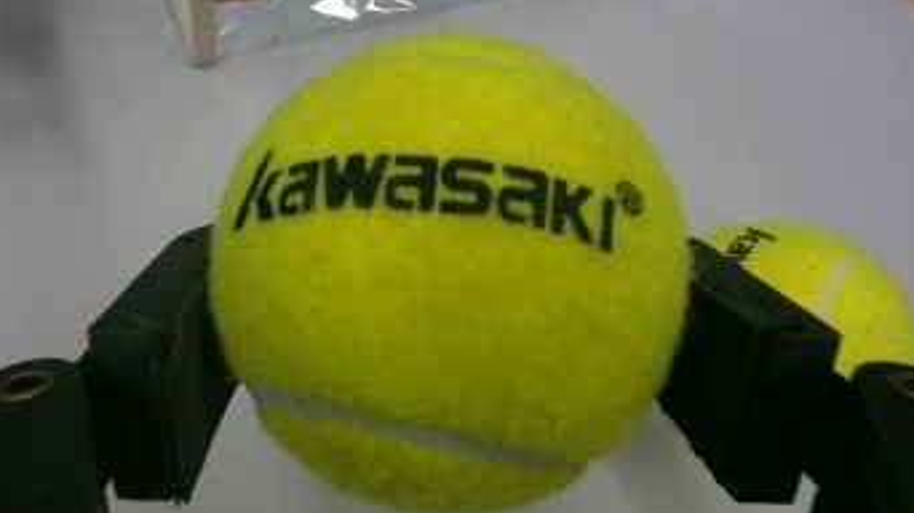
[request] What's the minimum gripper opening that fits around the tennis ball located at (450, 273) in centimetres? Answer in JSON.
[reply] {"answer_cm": 5.6}
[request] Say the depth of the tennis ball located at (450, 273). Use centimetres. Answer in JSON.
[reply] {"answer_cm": 5.8}
